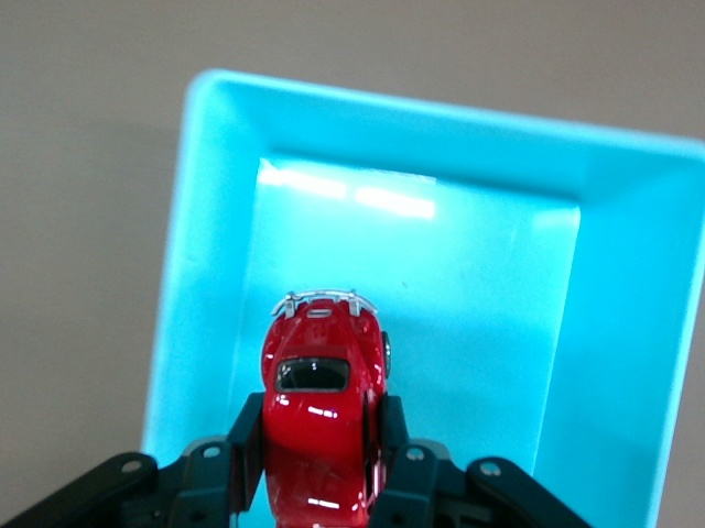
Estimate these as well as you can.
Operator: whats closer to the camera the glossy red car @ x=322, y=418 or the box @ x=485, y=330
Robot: glossy red car
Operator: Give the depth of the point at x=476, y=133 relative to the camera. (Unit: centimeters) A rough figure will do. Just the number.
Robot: 22
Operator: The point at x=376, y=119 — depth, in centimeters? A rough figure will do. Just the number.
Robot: 22
